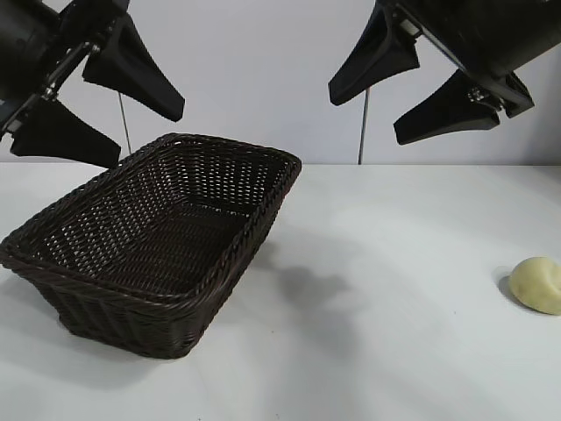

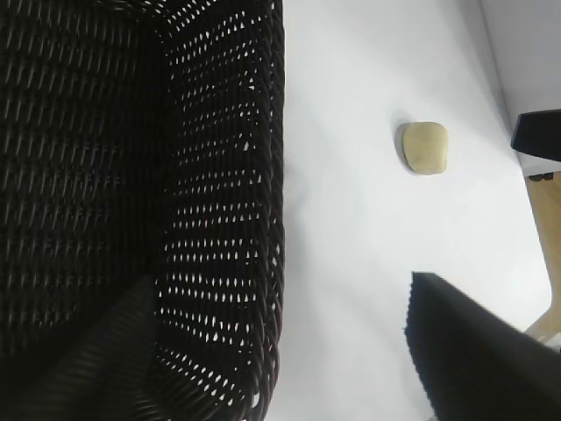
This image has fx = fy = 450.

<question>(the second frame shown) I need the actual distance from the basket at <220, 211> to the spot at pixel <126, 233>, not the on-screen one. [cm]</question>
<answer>7 centimetres</answer>
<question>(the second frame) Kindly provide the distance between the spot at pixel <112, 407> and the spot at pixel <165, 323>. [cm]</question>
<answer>23 centimetres</answer>
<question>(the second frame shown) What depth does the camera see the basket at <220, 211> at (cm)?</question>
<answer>29 centimetres</answer>
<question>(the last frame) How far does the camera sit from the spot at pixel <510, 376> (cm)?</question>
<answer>8 centimetres</answer>
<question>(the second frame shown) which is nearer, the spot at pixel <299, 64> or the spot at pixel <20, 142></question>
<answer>the spot at pixel <20, 142></answer>
